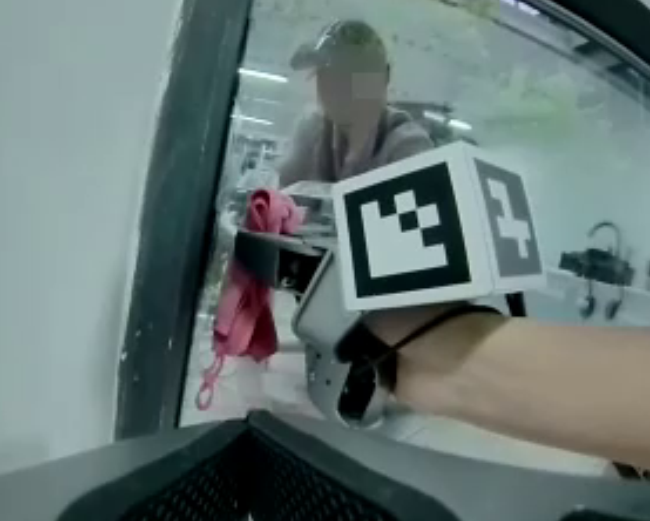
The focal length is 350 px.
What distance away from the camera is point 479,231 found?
138mm

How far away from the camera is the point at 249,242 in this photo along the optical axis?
0.246 meters

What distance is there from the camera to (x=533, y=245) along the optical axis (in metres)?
0.164

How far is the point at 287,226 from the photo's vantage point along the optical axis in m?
0.285

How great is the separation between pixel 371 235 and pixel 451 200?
38 mm

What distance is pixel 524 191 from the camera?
0.168m

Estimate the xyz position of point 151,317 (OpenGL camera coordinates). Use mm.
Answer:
(-111, -39, -209)

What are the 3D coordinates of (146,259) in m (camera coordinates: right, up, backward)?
(-0.111, 0.000, -0.203)

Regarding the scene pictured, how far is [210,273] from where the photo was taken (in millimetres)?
314

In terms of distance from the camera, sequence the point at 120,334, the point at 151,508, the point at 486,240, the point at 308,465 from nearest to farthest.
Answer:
the point at 151,508 < the point at 308,465 < the point at 486,240 < the point at 120,334

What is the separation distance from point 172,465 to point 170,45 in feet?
0.730

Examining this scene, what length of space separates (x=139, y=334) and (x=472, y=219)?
20.4 cm

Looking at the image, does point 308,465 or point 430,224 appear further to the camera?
point 430,224

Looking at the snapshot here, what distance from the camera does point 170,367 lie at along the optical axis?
0.226m

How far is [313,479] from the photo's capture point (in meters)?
0.078

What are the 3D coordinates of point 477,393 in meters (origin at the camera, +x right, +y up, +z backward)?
(0.077, -0.065, -0.170)

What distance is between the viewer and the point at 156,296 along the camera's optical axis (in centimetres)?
20.8

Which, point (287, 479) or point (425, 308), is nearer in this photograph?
point (287, 479)

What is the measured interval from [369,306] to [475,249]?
0.168 ft

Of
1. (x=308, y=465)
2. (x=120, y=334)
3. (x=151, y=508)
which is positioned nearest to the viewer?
(x=151, y=508)

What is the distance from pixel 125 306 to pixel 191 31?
18.4 centimetres

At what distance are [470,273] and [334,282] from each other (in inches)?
2.59

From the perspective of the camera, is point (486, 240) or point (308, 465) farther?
point (486, 240)
